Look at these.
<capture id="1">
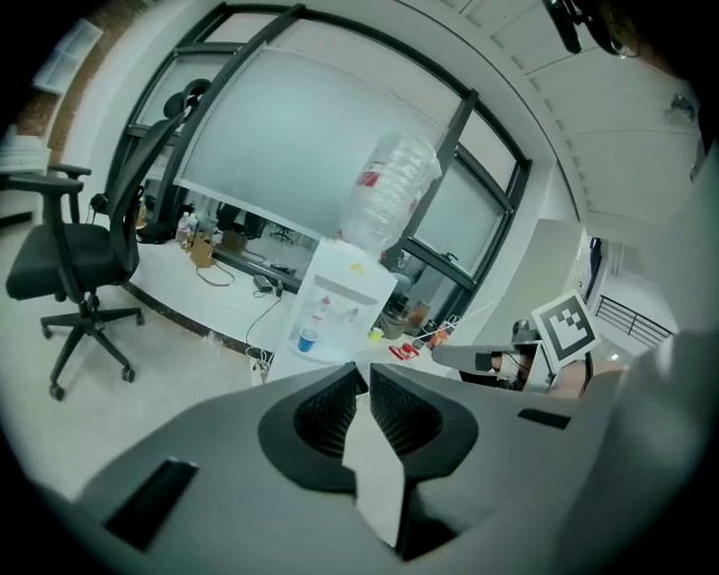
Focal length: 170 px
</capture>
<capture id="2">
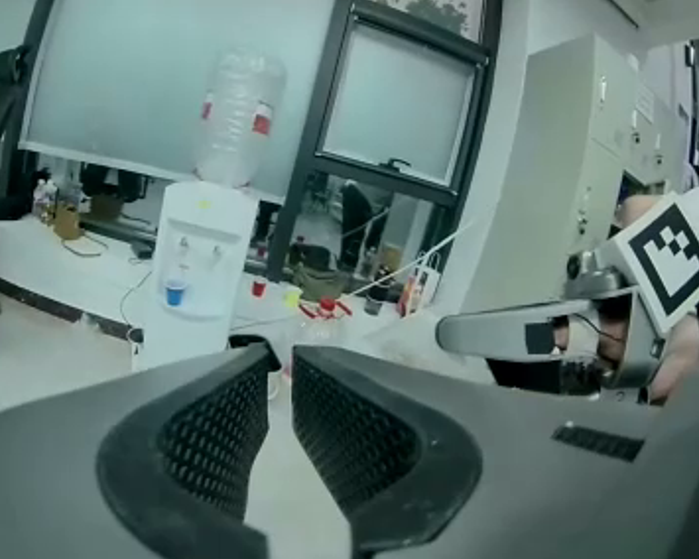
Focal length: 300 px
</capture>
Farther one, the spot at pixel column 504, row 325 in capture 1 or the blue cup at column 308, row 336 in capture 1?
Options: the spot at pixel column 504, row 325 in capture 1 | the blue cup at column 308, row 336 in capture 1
the spot at pixel column 504, row 325 in capture 1
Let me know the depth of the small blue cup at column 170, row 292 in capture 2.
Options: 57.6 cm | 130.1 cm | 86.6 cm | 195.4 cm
86.6 cm
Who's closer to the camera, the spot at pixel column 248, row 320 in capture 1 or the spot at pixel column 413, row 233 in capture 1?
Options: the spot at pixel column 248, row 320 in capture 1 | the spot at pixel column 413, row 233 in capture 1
the spot at pixel column 248, row 320 in capture 1
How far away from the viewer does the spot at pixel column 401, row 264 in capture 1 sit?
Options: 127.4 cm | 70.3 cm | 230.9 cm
127.4 cm
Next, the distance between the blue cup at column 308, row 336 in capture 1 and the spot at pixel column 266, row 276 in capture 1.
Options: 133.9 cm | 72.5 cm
72.5 cm
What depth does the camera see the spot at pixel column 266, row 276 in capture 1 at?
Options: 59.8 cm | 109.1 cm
109.1 cm
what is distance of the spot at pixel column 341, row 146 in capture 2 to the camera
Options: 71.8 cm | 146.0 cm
146.0 cm
